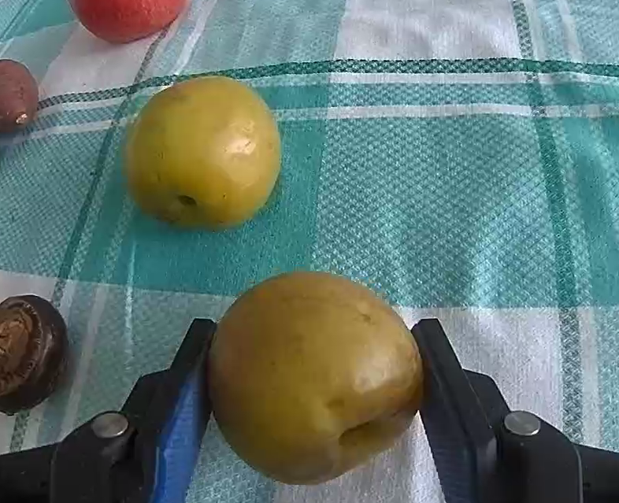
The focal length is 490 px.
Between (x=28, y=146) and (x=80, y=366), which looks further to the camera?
(x=28, y=146)

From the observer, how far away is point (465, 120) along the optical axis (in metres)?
0.160

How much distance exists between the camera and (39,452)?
7.5cm

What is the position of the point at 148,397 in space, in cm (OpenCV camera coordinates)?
(-3.2, 3.0, 9.1)

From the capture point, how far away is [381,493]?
115 millimetres

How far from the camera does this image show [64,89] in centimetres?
22.7

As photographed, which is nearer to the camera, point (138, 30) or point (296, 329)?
point (296, 329)

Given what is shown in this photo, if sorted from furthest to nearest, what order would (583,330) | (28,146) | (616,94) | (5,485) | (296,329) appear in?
1. (28,146)
2. (616,94)
3. (583,330)
4. (296,329)
5. (5,485)

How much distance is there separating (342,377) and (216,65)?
162mm

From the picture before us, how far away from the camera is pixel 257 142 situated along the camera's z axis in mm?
138

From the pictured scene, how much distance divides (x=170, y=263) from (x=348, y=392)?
3.65 inches

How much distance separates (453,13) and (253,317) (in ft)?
0.525

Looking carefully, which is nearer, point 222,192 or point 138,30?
point 222,192

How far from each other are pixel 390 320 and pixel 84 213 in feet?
0.456

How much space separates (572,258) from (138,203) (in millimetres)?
135

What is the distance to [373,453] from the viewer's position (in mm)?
99

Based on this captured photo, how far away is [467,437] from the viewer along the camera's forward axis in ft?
0.253

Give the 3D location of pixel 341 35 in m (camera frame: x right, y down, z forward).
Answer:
(0.014, -0.091, 0.190)

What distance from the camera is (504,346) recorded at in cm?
12.5

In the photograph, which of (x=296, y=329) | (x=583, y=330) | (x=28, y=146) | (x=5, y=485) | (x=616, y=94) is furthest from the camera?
(x=28, y=146)

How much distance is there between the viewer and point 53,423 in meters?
0.144

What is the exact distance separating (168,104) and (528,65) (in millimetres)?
133

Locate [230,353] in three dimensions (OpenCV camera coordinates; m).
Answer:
(-0.016, 0.021, 0.098)
